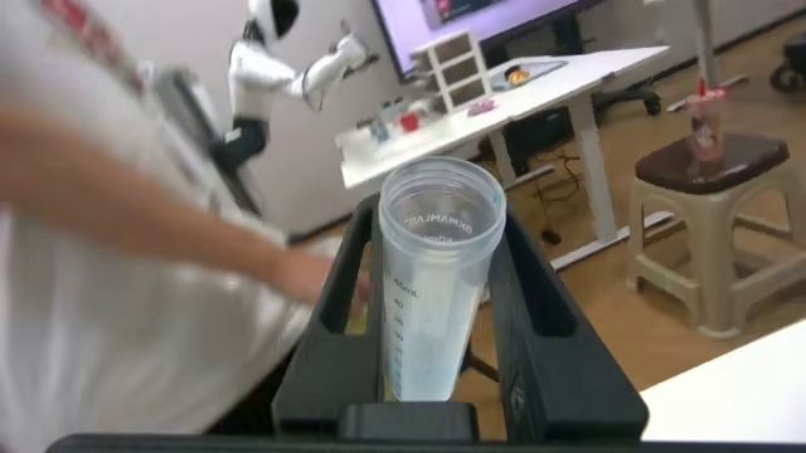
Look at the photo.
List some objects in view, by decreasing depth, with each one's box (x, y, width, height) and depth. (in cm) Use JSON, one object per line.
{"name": "black office chair", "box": [593, 89, 69, 33], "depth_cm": 285.4}
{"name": "pink object", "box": [400, 113, 19, 19], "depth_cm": 171.0}
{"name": "orange object", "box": [509, 70, 21, 16], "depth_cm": 169.3}
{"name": "white drawer organizer", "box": [412, 30, 80, 83], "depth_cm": 166.6}
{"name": "pink object", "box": [468, 99, 28, 18], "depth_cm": 153.1}
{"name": "white humanoid robot", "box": [212, 0, 166, 177], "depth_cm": 146.7}
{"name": "beige plastic stool", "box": [627, 135, 179, 205], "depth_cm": 109.8}
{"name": "pink object", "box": [686, 83, 41, 79], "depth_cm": 102.6}

